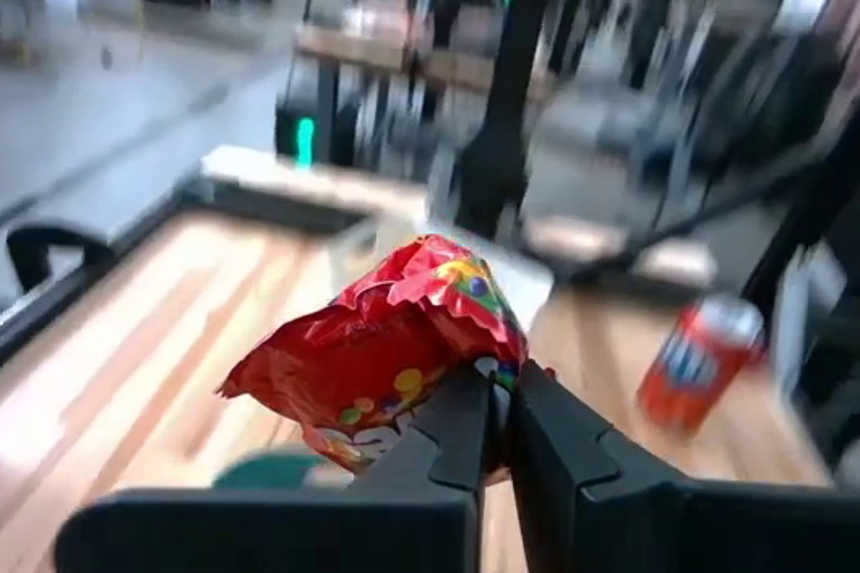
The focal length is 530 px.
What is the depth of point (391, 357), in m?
0.11
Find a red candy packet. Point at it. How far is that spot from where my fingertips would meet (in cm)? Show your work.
Where the fingertips would meet: pixel (496, 388), depth ≈ 11.0 cm
Red candy packet: pixel (344, 370), depth ≈ 11.0 cm
Forward = object depth − fingertip depth = 11.0 − 11.0 = 0.0 cm
Right of the fingertips ≈ -3.2 cm
Down from the fingertips ≈ -0.4 cm
Distance = √(forward² + right² + down²) = √(0.0² + (-3.2)² + (-0.4)²) = 3.2 cm
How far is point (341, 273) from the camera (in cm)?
51.5
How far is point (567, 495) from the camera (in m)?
0.06
